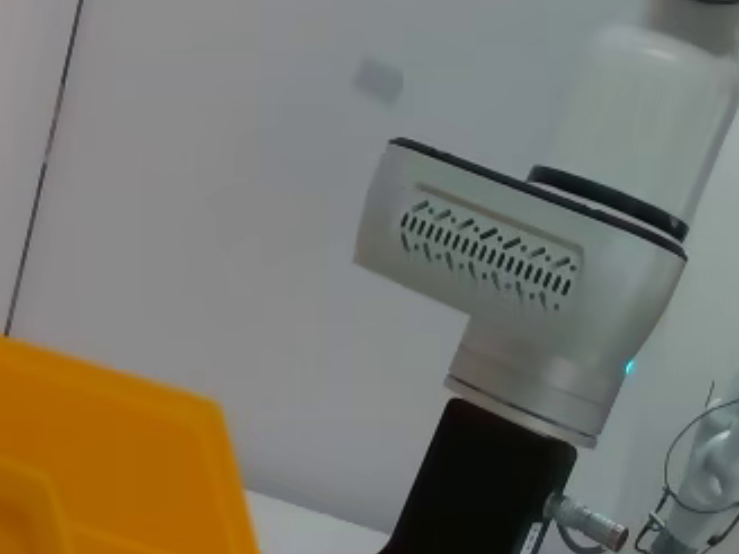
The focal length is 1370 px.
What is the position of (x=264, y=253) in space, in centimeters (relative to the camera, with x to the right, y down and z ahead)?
(-6.5, -1.5, 85.7)

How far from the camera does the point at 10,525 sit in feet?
1.30

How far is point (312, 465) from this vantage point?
85.8 cm

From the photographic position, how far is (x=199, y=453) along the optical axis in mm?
520

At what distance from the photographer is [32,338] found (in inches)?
35.36

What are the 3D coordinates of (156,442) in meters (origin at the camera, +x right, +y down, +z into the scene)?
(-0.081, 0.063, 0.522)

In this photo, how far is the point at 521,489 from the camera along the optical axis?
456mm

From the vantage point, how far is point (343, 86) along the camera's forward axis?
838 mm

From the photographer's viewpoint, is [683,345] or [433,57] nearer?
[433,57]

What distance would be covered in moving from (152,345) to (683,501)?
1.30m

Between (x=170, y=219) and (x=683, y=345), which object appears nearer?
(x=170, y=219)

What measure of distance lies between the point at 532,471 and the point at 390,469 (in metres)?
0.40

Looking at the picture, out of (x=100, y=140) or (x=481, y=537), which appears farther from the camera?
(x=100, y=140)

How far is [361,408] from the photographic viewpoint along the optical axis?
2.786 feet

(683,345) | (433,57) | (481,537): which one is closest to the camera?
(481,537)

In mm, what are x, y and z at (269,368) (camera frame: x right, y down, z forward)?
(-63, 57, 861)

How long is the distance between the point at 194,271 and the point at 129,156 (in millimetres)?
84

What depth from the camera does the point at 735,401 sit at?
205.2 cm

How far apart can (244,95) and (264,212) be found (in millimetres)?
74

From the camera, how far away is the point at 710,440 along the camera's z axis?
202.9 cm

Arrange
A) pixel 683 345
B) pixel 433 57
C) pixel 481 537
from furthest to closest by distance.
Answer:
pixel 683 345 > pixel 433 57 > pixel 481 537

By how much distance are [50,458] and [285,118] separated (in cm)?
36.6

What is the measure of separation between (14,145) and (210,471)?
38.8 cm
